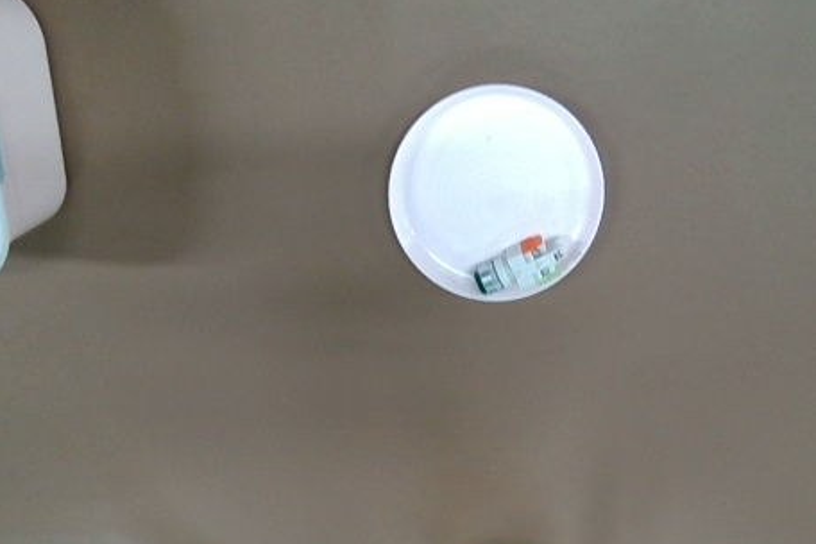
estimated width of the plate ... 0.185m.
